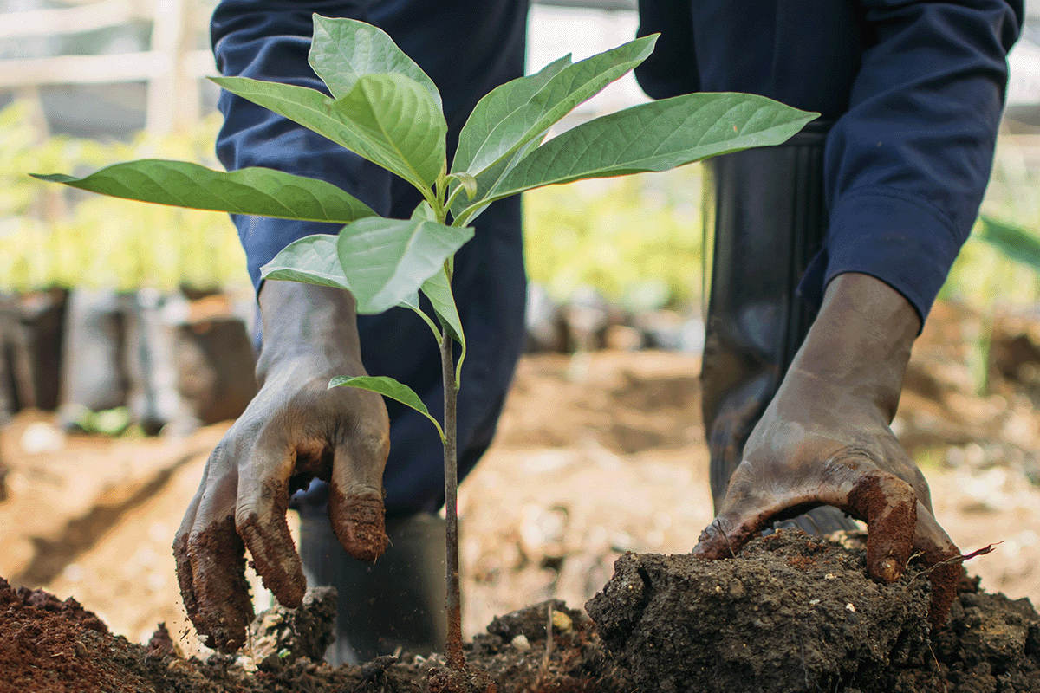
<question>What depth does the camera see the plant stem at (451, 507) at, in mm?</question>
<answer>508 mm</answer>
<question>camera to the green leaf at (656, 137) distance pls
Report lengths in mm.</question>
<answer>460 mm</answer>
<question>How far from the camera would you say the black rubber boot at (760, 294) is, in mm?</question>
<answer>845 mm</answer>
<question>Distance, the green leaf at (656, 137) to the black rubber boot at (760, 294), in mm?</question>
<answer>410 mm</answer>
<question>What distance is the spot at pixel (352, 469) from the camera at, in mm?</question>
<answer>520 mm</answer>
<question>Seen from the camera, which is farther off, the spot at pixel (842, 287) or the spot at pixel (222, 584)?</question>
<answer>the spot at pixel (842, 287)</answer>
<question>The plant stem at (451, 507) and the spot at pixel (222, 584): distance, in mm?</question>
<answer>116 mm</answer>
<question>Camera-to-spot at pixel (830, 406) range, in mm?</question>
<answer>579 mm</answer>
